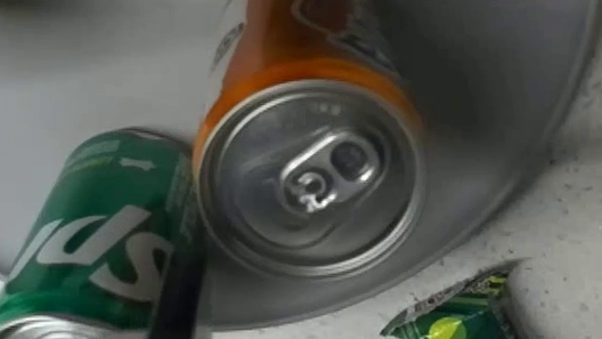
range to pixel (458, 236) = 30.4 centimetres
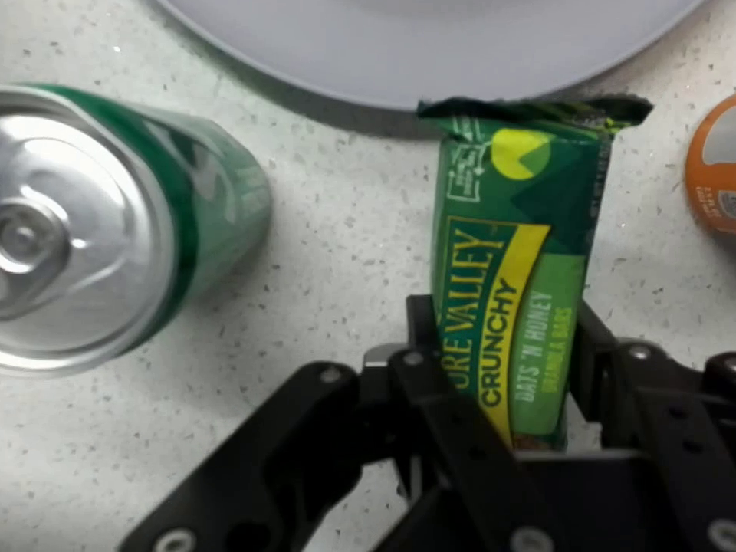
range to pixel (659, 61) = 20.1 centimetres
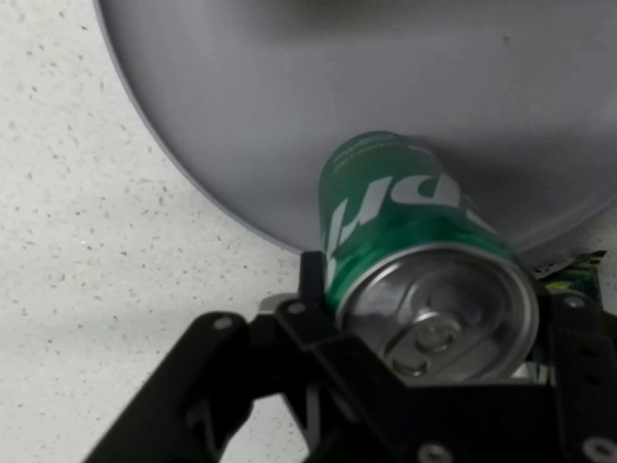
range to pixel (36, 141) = 22.3 centimetres
